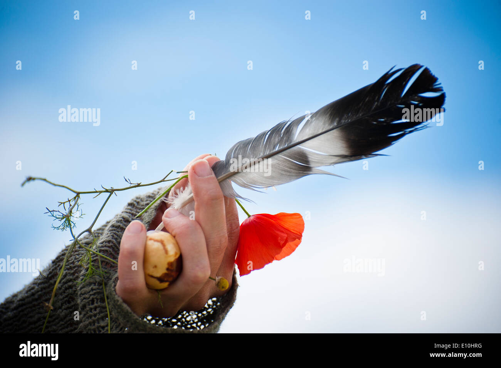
Checking: how far is the spot at pixel [196, 228] from my camera right now? A rough figure will do.
24 cm
Quick check: how far is the spot at pixel [244, 152] from the black and white feather at [329, 134]? A rough figure will do.
6 cm
How far is the black and white feather at [329, 134] from where the picture was taken? A rough figure will do.
22 cm
am i right that the spot at pixel [387, 86] is further from camera than the spot at pixel [221, 300]
Write 1 for yes and 0 for no.
0
Could you tell me how far apart the spot at pixel [387, 86] and the spot at pixel [196, 228] really are? A rough figure will do.
14 cm
What distance separates the spot at pixel [244, 152] from the camera? A rough figure will do.
25 cm
